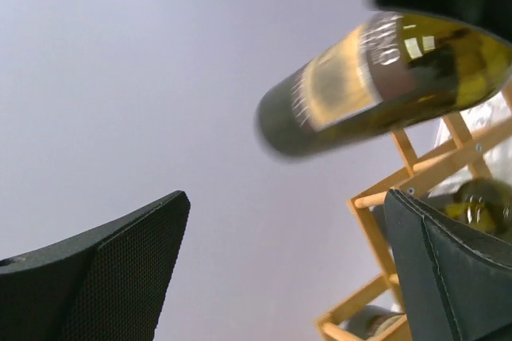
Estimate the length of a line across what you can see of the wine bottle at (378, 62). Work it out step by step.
Physical size ≈ 6.7 cm
Endpoints: (366, 22), (399, 128)
Size in the image = √((399 - 366)² + (128 - 22)²) = 111 px
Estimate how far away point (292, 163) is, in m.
0.66
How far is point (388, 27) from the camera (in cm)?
18.6
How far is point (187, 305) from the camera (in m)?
0.57
